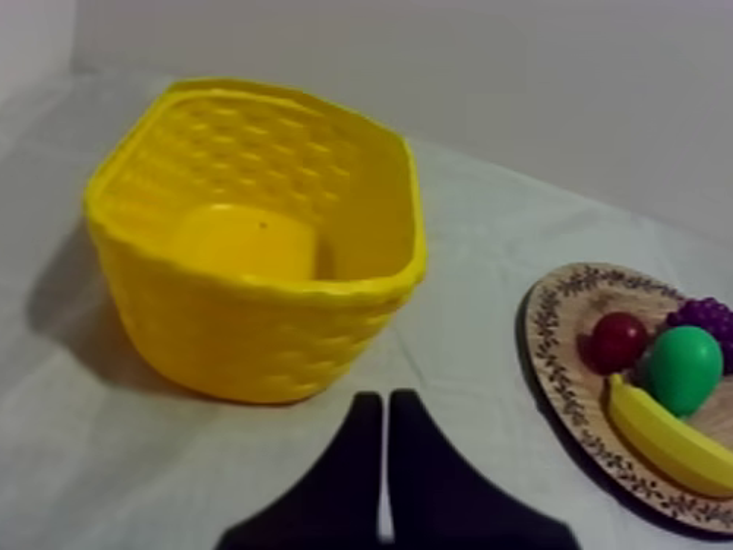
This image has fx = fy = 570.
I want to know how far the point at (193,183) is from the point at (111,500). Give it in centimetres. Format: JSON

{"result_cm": 26.2}

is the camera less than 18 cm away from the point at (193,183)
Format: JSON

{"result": false}

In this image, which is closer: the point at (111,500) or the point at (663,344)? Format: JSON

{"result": "point at (111,500)"}

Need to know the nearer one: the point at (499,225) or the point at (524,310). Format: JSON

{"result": "point at (524,310)"}

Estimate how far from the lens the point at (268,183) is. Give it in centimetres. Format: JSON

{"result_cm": 46.5}

